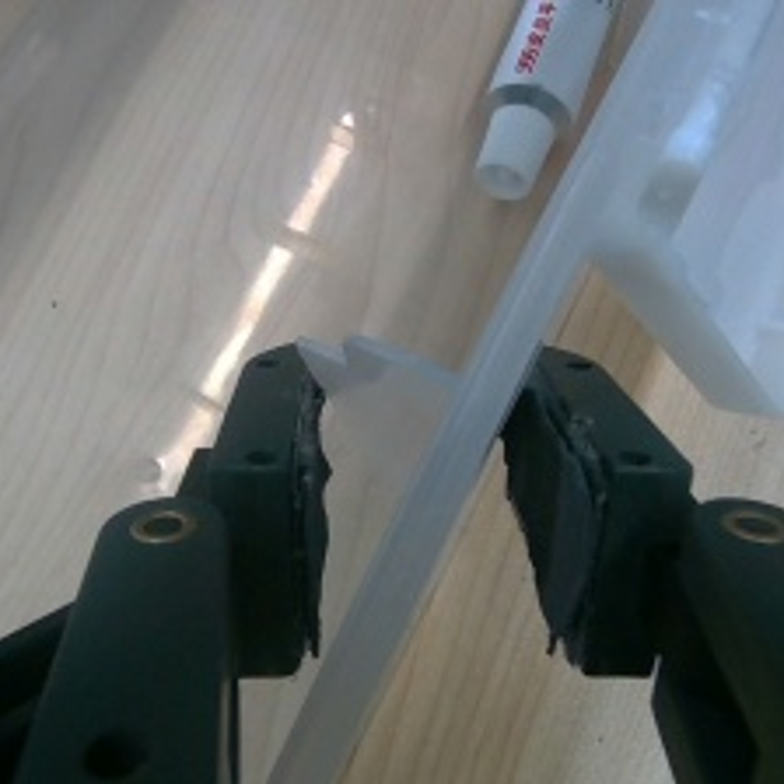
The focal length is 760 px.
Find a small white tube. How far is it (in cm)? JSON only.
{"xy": [540, 78], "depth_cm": 16.5}
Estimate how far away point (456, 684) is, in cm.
15.6
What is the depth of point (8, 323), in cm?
19.1
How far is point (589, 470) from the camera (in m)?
0.079
